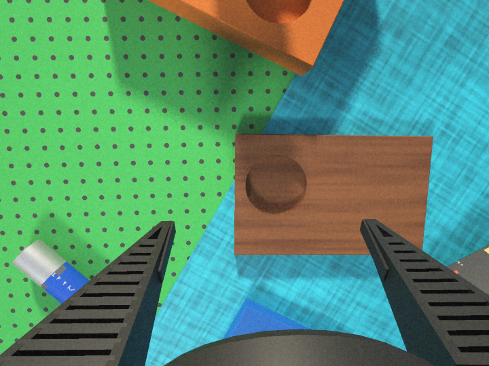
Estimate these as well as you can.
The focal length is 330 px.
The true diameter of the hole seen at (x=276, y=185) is 1.4 inches.
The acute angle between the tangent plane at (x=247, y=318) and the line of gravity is 90 deg.
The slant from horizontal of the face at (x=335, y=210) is 0 deg.
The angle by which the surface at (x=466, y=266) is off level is 65 deg.
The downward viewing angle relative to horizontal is 81 deg.
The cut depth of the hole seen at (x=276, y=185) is 0.2 inches.
